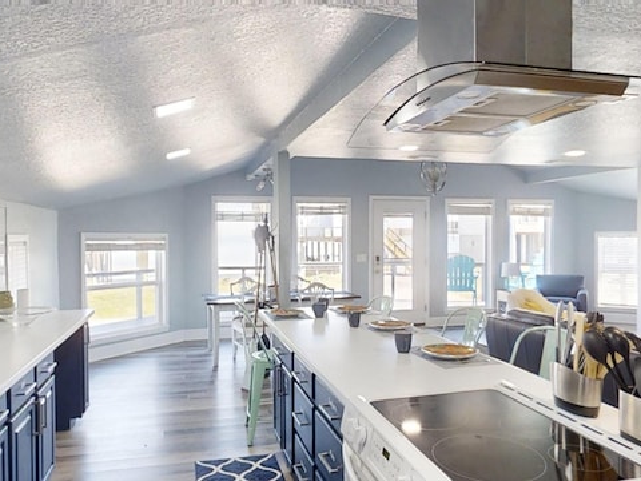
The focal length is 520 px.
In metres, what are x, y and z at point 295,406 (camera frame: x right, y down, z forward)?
(-0.13, 0.89, 2.79)

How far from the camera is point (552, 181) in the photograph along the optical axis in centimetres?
804

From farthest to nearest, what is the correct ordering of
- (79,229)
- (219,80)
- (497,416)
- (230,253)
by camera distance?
(230,253) → (79,229) → (219,80) → (497,416)

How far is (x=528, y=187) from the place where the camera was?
865cm

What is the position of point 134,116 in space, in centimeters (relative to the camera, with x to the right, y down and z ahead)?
(-101, -67, 279)

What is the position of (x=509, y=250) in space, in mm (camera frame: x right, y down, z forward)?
(3110, 165, 8646)

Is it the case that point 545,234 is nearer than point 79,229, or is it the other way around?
point 79,229

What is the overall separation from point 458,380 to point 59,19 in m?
1.84

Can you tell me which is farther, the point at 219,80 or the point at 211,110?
the point at 211,110

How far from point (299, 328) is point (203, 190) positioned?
4476mm

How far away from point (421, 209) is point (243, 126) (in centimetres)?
470

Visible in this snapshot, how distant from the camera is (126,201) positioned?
258 inches

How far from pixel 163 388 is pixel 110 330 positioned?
1.83 metres

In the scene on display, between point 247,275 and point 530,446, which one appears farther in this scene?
point 247,275

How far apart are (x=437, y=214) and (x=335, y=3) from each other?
22.6 ft

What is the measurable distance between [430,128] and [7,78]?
4.68 ft

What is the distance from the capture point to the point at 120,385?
5.03 metres

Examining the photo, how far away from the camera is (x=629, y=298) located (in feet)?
28.8

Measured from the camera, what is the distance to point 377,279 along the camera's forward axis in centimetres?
800

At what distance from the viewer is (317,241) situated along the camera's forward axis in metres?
7.81

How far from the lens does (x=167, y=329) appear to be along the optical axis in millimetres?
6969

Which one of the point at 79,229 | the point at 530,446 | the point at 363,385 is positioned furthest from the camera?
the point at 79,229

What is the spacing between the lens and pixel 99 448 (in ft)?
11.6
